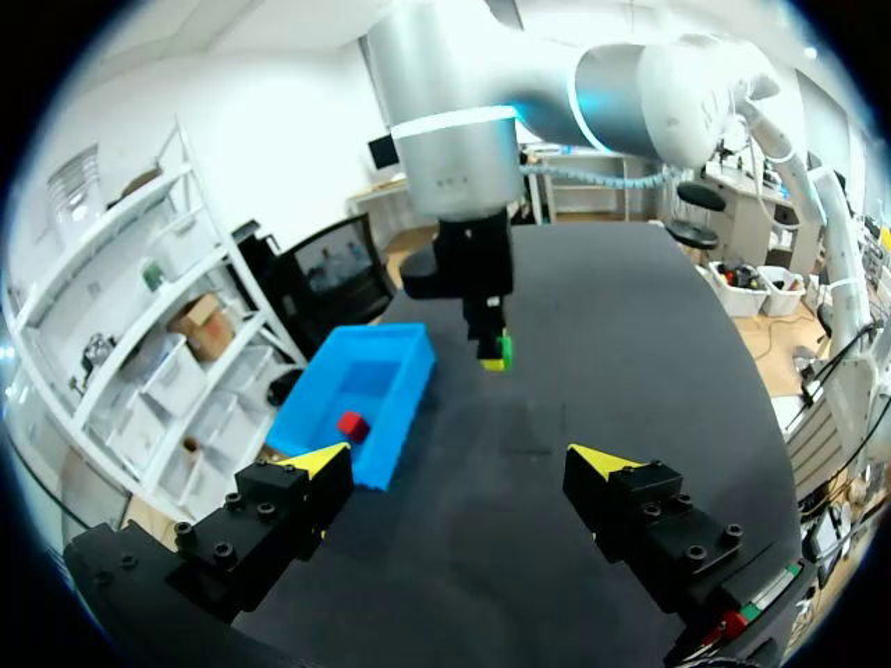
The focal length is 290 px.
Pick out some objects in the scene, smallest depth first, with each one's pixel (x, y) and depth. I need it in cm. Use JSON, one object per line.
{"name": "red block", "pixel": [354, 427], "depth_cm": 34.9}
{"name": "blue plastic bin", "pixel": [380, 373], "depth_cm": 45.7}
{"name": "white plastic bin", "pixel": [223, 426], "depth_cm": 97.4}
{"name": "computer monitor", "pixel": [329, 259], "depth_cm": 108.2}
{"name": "white plastic bin", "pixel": [251, 377], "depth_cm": 119.2}
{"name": "computer monitor", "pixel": [383, 150], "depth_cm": 253.1}
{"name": "white storage shelf", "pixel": [563, 195], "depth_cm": 257.2}

